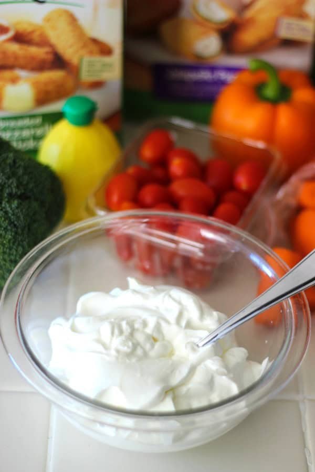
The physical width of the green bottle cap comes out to 1.0 in.
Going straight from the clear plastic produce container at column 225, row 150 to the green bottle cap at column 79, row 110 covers 5.5 in.
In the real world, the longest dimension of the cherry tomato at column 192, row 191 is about 1.4 in.
